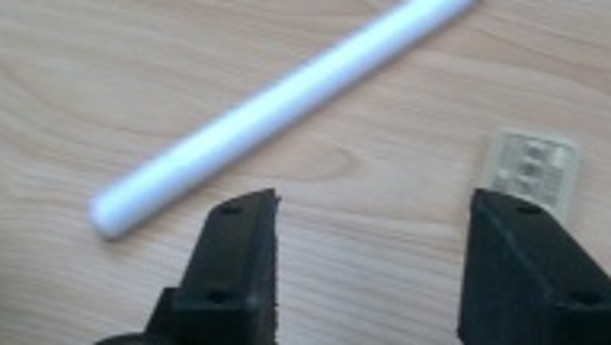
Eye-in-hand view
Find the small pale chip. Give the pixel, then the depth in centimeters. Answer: (535, 167), 17.8 cm
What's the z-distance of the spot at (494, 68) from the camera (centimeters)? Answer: 21.8 cm
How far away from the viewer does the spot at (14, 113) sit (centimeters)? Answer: 22.7 cm
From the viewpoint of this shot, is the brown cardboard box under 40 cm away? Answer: I can't see the brown cardboard box here.
